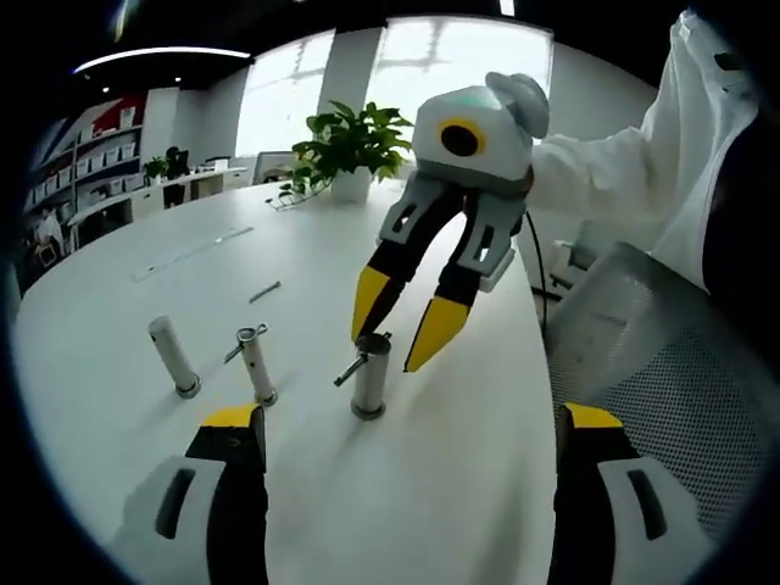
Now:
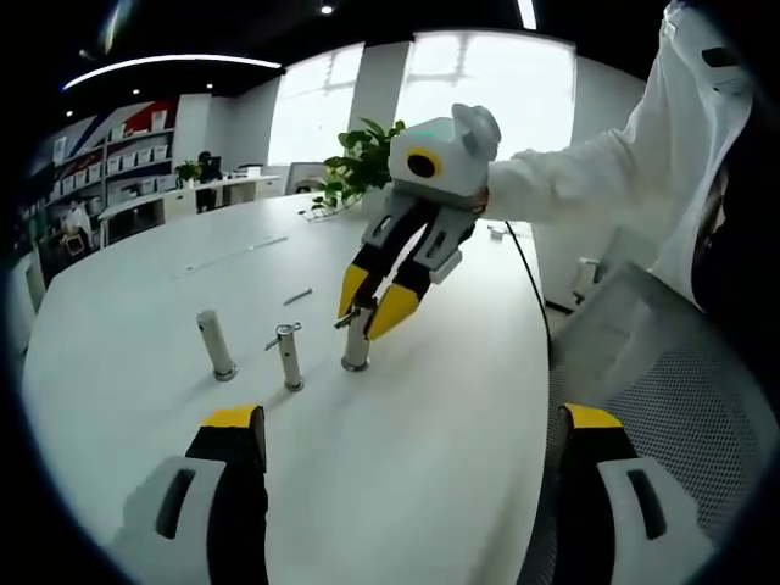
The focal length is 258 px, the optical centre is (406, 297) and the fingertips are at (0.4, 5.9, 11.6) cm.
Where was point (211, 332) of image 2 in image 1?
[166, 343]
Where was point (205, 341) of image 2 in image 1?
[160, 354]
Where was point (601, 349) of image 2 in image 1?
[593, 337]
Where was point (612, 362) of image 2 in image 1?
[607, 352]
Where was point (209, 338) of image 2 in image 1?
[164, 349]
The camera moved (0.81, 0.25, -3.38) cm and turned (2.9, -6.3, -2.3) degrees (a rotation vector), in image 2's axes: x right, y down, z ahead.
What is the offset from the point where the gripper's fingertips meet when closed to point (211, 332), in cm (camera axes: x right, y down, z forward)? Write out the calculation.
Same point in image 1: (166, 343)
Lens distortion: too large to triangulate
Depth ~ 16.8 cm
Right of the camera ~ -16.2 cm
Down from the camera ~ 2.9 cm
From the fingertips = (right, down, depth) - fingertips = (-16.2, 2.9, 16.8) - (0.4, 5.9, 11.6) = (-16.6, -3.0, 5.2) cm
Between the fingers? no
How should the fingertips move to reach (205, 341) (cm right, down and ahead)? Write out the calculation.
Same point in image 1: (160, 354)
Lens distortion: too large to triangulate
Depth ~ 16.9 cm
Right of the camera ~ -17.3 cm
Down from the camera ~ 3.8 cm
From the fingertips = (right, down, depth) - fingertips = (-17.3, 3.8, 16.9) - (0.4, 5.9, 11.6) = (-17.7, -2.1, 5.3) cm
Between the fingers? no
